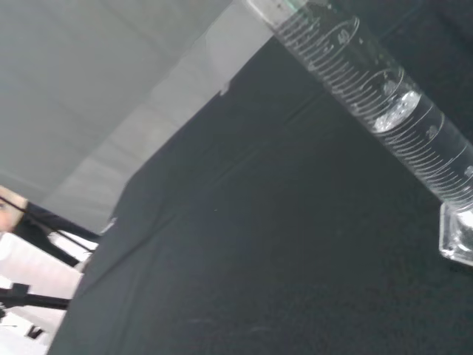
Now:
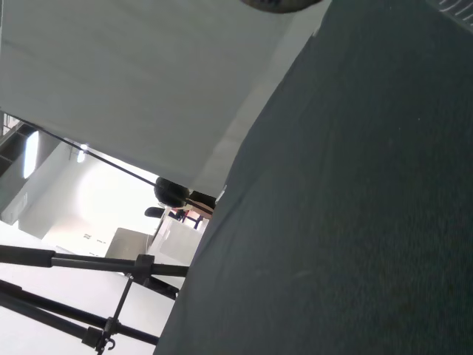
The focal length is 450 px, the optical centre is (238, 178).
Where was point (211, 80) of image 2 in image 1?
[88, 98]
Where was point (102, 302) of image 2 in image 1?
out of view
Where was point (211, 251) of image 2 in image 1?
[108, 288]
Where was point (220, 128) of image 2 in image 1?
[89, 148]
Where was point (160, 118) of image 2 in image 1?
[21, 127]
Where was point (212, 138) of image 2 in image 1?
[78, 157]
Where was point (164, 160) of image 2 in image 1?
[17, 171]
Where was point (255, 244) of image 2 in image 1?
[183, 292]
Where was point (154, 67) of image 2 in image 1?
[26, 74]
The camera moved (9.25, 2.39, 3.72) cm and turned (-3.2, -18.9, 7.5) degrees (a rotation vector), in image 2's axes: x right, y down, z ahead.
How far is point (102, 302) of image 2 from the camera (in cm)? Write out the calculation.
In image 1: out of view, so can't triangulate
Depth by eye ≈ 229.6 cm
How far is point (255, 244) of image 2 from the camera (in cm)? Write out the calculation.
In image 1: (183, 292)
Lens distortion: small
Without the rotation = (183, 292) rotated by (3.2, 18.9, -7.5) degrees = (346, 264)
Disparity in x = 346 - 255 = 91 px
Pixels from centre = 346 - 238 = 108 px
Depth = (focal length · move right - pixels from centre · move ahead) / disparity = (450 · 9.25 - 108 · 3.72) / 91 = (4162.5 - 401.76) / 91 = 3760.74 / 91 = 41.3 cm
